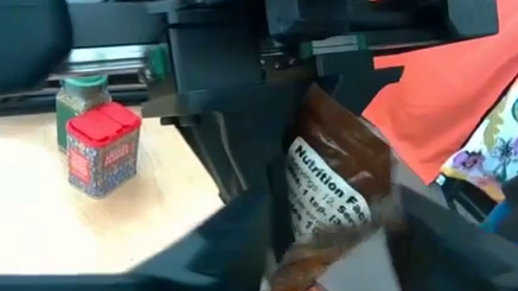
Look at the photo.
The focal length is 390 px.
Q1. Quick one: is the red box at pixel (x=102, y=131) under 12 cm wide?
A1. yes

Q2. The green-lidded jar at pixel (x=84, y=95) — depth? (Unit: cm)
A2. 39.6 cm

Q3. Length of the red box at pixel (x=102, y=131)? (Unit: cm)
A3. 9.7 cm

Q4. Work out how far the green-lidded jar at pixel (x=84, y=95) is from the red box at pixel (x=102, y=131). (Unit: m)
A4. 0.048 m

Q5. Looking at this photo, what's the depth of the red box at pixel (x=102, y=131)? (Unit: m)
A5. 0.380 m

